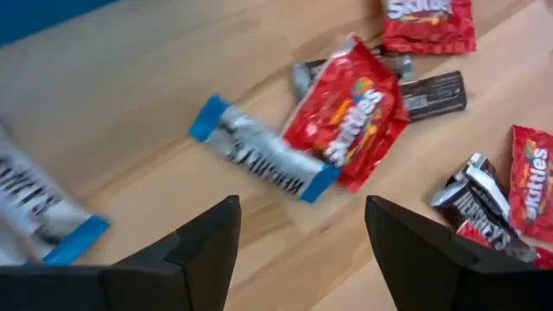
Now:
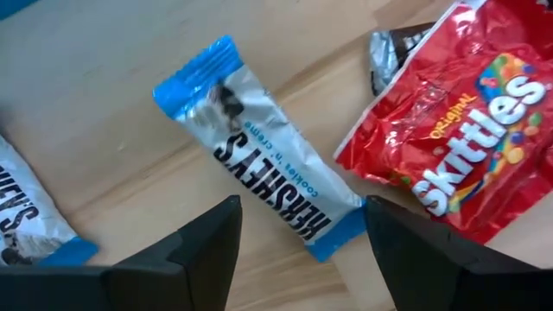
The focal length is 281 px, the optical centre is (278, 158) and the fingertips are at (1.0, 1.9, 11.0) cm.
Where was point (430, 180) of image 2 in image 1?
[334, 147]
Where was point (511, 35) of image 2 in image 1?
[365, 68]
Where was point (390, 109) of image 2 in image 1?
[308, 108]
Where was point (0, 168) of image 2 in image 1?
[20, 167]
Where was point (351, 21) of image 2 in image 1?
[279, 57]
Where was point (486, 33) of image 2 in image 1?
[353, 66]
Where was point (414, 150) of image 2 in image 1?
[323, 131]
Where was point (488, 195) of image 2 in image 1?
[363, 153]
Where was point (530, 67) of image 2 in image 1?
[375, 84]
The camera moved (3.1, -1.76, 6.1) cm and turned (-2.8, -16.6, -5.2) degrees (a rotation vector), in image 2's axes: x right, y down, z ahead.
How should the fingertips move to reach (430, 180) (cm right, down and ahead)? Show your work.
Same point in image 1: (334, 147)
Lens distortion: small
Corrected for the turn = (334, 147) rotated by (2.8, 16.6, 5.2) degrees = (428, 141)
Parallax in y = 141 − 180 = -39 px
Pixels from centre = 141 − 158 = -17 px
Depth = (focal length × move down − pixels from centre × move ahead) / parallax = (281 × (-1.76) − (-17) × 6.1) / (-39) = (-494.56 − (-103.7)) / (-39) = -390.86 / (-39) = 10.0 cm
Right of the camera = (x − centre x) × depth / focal length = (430 − 278) × 10.0 / 281 = 5.4 cm
Down from the camera = (y − centre y) × depth / focal length = (180 − 158) × 10.0 / 281 = 0.8 cm
From the fingertips = (right, down, depth) − fingertips = (5.4, 0.8, 10.0) − (1.0, 1.9, 11.0) = (4.4, -1.1, -1.0) cm
Between the fingers? maybe
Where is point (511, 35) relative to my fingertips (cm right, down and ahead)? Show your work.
Same point in image 1: (365, 68)
Lens distortion: small, but there's too little parallax to triangulate reliably
Depth ≈ 9.6 cm
Right of the camera = (x − centre x) × depth / focal length = (511 − 278) × 9.6 / 281 = 8.0 cm
Down from the camera = (y − centre y) × depth / focal length = (35 − 158) × 9.6 / 281 = -4.2 cm
From the fingertips = (right, down, depth) − fingertips = (8.0, -4.2, 9.6) − (1.0, 1.9, 11.0) = (7.0, -6.1, -1.4) cm
Between the fingers? no
